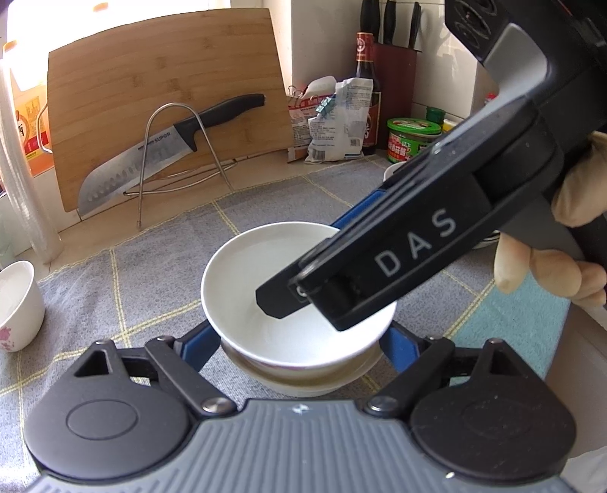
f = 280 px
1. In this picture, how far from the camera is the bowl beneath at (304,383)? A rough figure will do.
Roughly 12cm.
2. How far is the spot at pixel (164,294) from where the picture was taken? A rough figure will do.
Roughly 25cm.
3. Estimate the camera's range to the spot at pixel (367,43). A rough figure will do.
Roughly 39cm.
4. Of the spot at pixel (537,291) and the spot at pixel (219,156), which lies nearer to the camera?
The spot at pixel (537,291).
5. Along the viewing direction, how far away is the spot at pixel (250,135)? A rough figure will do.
Roughly 38cm.
